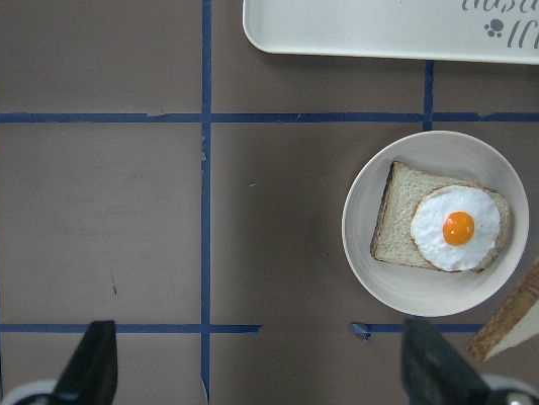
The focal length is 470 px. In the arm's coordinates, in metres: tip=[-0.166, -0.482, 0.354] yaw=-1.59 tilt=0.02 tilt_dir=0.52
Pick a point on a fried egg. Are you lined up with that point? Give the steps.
Fried egg: at (456, 220)
Where the gripper would land: (232, 185)
Offset right in the image ≈ 0.234 m
Offset up in the image ≈ -0.034 m
Image right, in the arm's axes = (cos(yaw), sin(yaw)) = (cos(-1.59), sin(-1.59)) = (-0.019, -1.000)
Image up, in the arm's axes = (-sin(yaw), cos(yaw)) = (1.000, -0.019)
Move = offset right · image right + offset up · image up = 0.234 · (-0.019, -1.000) + (-0.034) · (1.000, -0.019) = (-0.038, -0.233) m
New position = tip + move = (-0.166, -0.482) + (-0.038, -0.233) = (-0.204, -0.715) m
Distance to move = √((-0.038)² + (-0.233)²) = 0.236 m
Lined up (within 0.02 m)? 0.236 ≥ 0.02, so no
